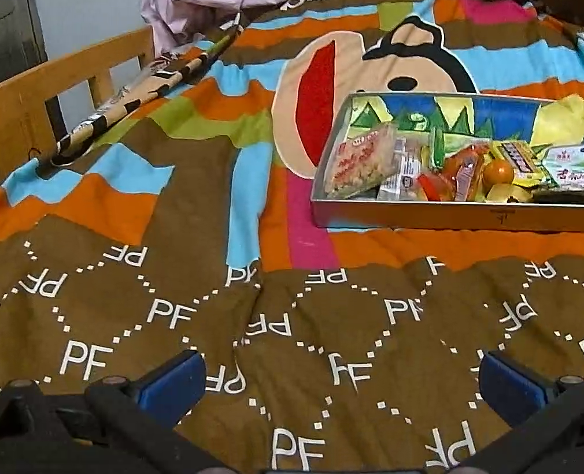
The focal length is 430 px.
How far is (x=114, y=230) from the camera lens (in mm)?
353

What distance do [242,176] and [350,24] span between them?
40.0 cm

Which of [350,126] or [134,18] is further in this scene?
[134,18]

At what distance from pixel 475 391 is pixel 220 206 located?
0.943 ft

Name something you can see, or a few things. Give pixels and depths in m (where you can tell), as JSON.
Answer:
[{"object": "small orange", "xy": [499, 172], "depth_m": 0.400}, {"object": "brown-and-striped blanket", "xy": [166, 312], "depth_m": 0.300}, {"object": "clear cracker pack", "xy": [360, 158]}]

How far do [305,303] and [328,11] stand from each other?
2.041 ft

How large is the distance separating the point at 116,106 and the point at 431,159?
44.9cm

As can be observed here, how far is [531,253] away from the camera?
1.131ft

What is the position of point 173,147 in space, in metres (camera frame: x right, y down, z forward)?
(-0.140, -0.105, 0.484)

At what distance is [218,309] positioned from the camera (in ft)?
1.028

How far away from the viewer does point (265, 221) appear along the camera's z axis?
1.405 ft

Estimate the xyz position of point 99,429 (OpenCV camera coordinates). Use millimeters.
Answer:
(-45, 43, 83)

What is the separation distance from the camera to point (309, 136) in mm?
567

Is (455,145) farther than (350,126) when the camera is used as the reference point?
No

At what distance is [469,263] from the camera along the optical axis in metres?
0.346

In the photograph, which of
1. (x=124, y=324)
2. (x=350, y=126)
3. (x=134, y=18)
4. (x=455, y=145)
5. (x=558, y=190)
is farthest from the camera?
(x=134, y=18)

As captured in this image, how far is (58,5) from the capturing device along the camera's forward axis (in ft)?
3.789

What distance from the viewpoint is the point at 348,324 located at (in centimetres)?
28.9
